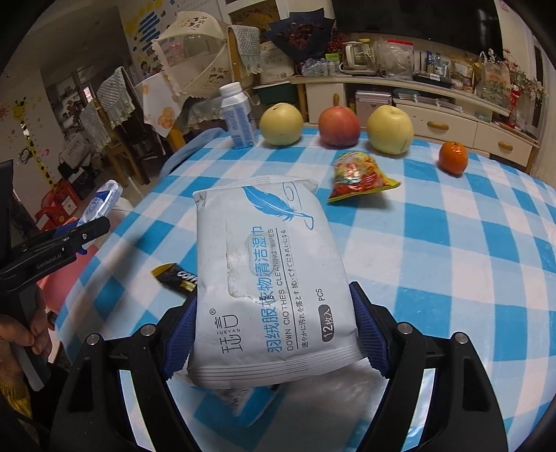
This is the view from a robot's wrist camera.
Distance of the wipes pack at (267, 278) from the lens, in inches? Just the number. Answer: 4.0
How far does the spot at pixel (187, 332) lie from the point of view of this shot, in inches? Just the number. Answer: 3.1
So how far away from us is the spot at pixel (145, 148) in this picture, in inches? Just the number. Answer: 55.8
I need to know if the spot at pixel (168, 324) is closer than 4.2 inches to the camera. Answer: yes
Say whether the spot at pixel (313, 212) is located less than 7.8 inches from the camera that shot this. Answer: yes
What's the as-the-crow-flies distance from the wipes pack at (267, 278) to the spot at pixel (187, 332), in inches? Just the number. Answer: 1.8
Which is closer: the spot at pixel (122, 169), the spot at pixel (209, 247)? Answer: spot at pixel (209, 247)
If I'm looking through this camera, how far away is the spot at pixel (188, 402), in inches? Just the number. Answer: 4.8
